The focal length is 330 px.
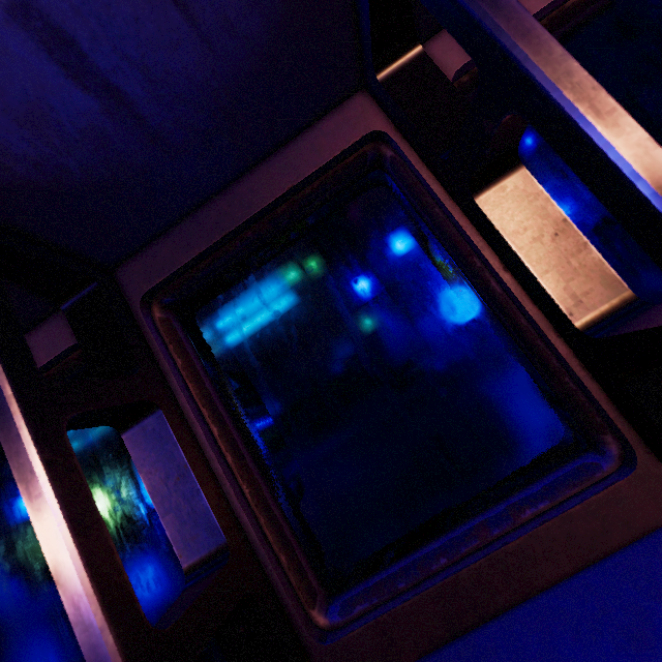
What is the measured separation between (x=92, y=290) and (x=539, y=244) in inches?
49.6

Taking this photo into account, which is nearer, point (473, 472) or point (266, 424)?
point (473, 472)

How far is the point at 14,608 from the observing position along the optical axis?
122 cm

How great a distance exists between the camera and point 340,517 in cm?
106

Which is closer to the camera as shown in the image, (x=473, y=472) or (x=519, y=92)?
(x=519, y=92)

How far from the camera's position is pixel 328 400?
1.10m

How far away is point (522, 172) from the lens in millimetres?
833

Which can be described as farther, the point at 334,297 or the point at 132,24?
the point at 334,297

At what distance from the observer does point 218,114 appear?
88 cm

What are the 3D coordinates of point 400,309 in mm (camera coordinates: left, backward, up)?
(-231, -1096, 70)

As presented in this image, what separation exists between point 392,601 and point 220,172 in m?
1.30

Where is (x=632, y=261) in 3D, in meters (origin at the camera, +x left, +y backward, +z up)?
(-0.90, -0.99, 0.21)

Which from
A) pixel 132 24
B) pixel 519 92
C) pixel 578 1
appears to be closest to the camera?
pixel 519 92

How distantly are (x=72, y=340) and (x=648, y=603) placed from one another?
1632 millimetres

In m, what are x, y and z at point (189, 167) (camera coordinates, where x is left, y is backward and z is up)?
(0.41, -0.95, 0.47)

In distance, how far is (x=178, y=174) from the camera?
954 millimetres

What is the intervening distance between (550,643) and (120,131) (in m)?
1.51

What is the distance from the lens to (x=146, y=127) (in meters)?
0.83

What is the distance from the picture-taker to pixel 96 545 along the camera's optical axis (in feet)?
2.03

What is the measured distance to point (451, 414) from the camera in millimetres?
1034

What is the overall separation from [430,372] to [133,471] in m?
1.11

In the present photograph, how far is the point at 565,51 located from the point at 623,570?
1.04m

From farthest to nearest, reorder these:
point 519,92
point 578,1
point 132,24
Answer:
point 578,1, point 132,24, point 519,92
